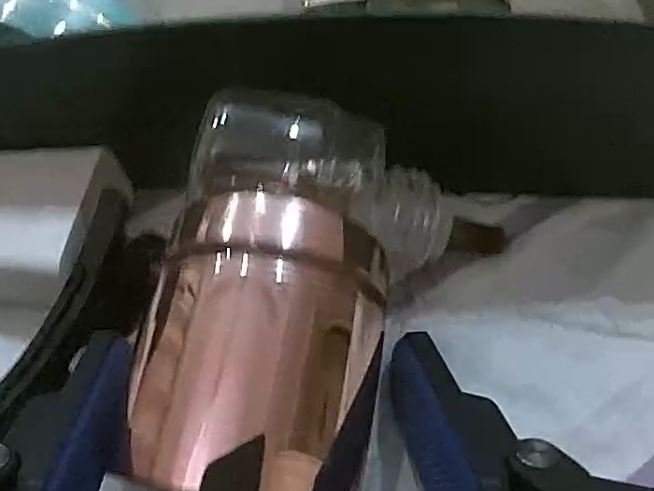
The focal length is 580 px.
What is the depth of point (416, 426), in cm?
9.5
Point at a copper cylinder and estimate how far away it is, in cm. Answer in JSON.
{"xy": [255, 360], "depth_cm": 8.9}
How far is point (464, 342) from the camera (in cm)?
11.6
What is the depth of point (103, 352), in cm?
10.1
